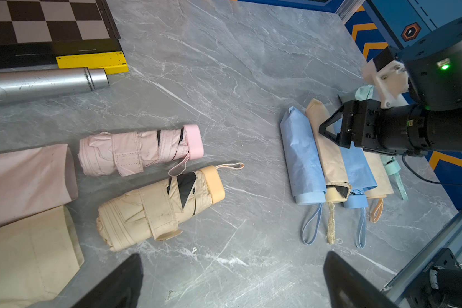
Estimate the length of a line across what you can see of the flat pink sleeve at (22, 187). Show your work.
Real span ~ 8.0 cm
Edge pixels: (16, 151), (27, 216)
Span in pixels = sqrt((27 - 16)**2 + (216 - 151)**2) = 66 px
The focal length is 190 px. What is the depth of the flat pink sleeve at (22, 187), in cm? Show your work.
Depth = focal length * real span / span in pixels = 190 * 8.0 / 66 = 23.0 cm
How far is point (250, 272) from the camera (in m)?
0.28
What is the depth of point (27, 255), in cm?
19.0
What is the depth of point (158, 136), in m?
0.27
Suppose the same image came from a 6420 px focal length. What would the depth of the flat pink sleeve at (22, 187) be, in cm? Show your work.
Depth = focal length * real span / span in pixels = 6420 * 8.0 / 66 = 778.2 cm
